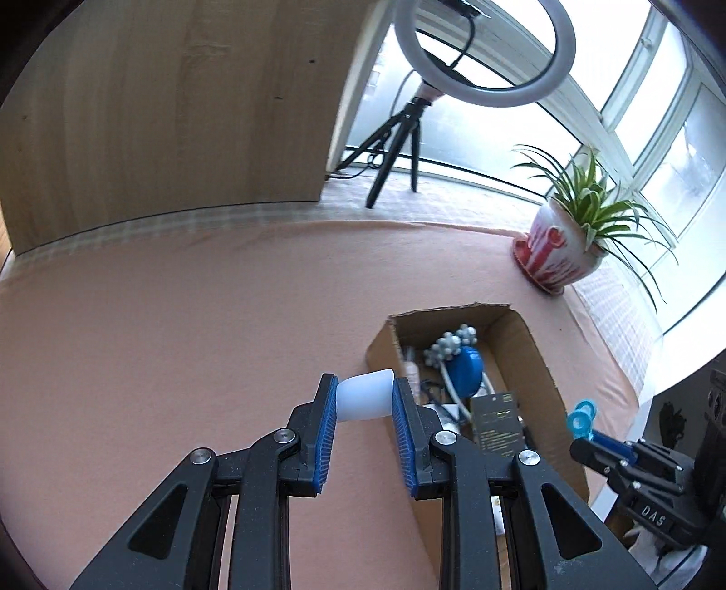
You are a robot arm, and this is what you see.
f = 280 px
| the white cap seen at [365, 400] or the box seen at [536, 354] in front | white cap |
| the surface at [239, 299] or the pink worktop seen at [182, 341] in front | pink worktop seen at [182, 341] |
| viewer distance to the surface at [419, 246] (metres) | 0.398 |
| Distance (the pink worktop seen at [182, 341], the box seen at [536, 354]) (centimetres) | 35.7 |
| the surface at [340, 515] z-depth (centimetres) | 17.7 |
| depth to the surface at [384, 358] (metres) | 0.227 |
